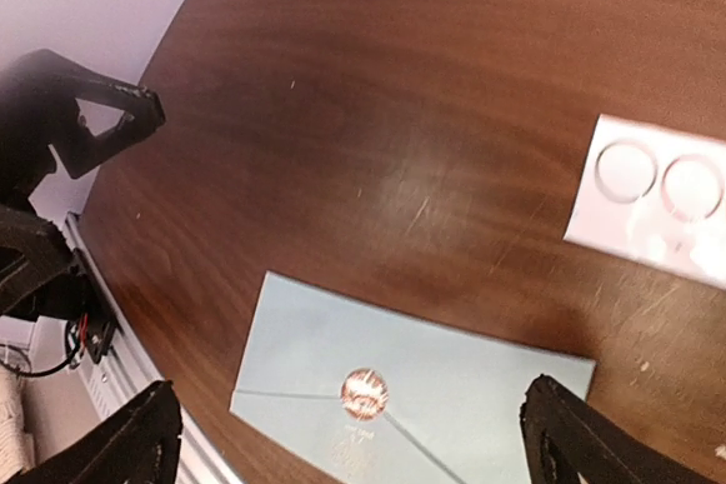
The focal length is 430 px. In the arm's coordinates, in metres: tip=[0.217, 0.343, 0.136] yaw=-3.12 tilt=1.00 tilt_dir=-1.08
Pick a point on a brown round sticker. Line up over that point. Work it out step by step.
Brown round sticker: pixel (363, 393)
Spot straight below the gripper: (502, 379)
Error right in the picture ≈ -0.081 m
Error up in the picture ≈ -0.004 m
Picture right, in the arm's axes = (cos(yaw), sin(yaw)) = (cos(-3.12), sin(-3.12)) = (-1.000, -0.022)
Picture up, in the arm's axes = (-sin(yaw), cos(yaw)) = (0.022, -1.000)
Move = error right * picture right + error up * picture up = -0.081 * (-1.000, -0.022) + (-0.004) * (0.022, -1.000) = (0.081, 0.006) m
Goal = tip + move = (0.217, 0.343) + (0.081, 0.006) = (0.298, 0.349) m
Distance to move = sqrt(0.081^2 + 0.006^2) = 0.081 m
Lined up already (within 0.02 m)? 0.081 >= 0.02, so no
